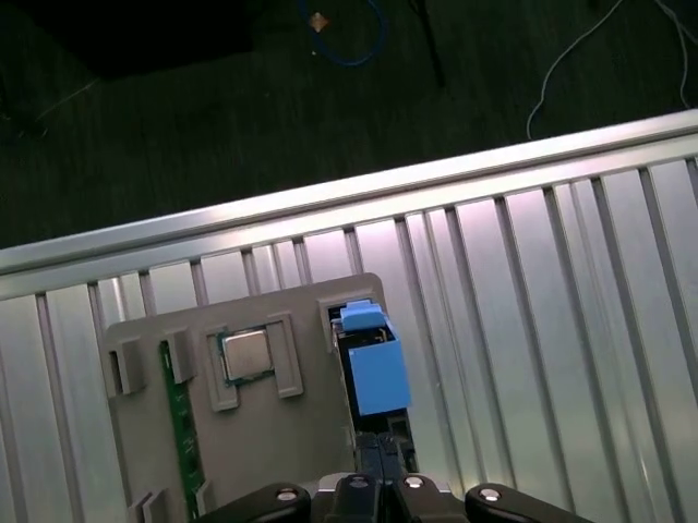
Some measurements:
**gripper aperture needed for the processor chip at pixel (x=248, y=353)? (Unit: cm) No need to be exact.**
Around 3 cm

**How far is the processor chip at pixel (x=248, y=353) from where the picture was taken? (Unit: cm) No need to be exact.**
Around 31 cm

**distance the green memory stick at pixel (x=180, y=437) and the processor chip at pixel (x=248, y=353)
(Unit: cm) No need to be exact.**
Around 7 cm

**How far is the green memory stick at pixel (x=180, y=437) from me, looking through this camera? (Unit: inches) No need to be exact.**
Around 11 in

